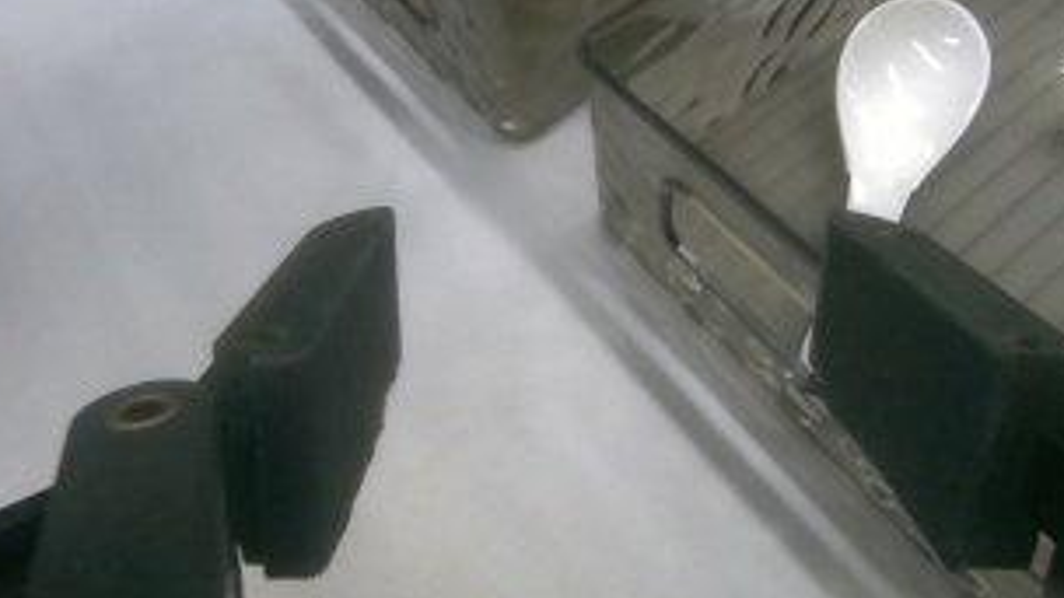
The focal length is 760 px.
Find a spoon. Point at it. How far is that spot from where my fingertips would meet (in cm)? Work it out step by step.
Where the fingertips would meet: pixel (598, 254), depth: about 11.2 cm
Spoon: pixel (918, 57), depth: about 23.1 cm
Forward = object depth - fingertip depth = 23.1 - 11.2 = 11.9 cm
Right of the fingertips: about 10.7 cm
Down from the fingertips: about -5.3 cm
Straight-line distance = sqrt(forward^2 + right^2 + down^2) = sqrt(11.9^2 + 10.7^2 + (-5.3)^2) = 16.9 cm
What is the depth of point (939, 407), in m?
0.076
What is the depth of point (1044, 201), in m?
0.224
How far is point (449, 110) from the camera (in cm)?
27.0
